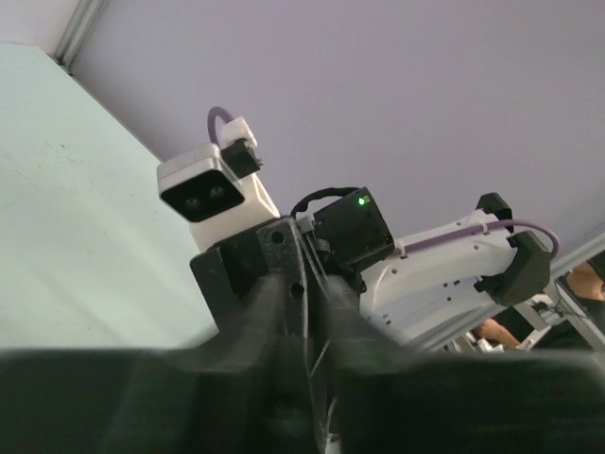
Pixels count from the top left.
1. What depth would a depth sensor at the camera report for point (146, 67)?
Depth: 76.1 centimetres.
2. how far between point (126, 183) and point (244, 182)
About 49.4 centimetres.
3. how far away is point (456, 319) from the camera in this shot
Estimated at 81.3 centimetres.
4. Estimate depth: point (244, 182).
Close to 23.6 centimetres.
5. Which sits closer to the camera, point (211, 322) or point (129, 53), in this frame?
Pretty sure it's point (211, 322).
